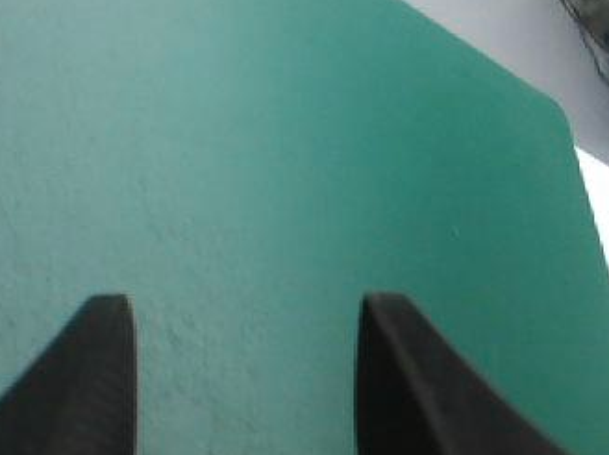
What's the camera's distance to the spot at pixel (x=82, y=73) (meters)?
About 0.438 m.
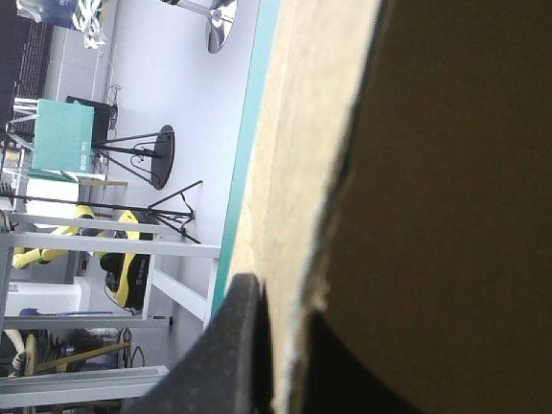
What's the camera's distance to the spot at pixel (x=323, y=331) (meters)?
About 0.090 m.
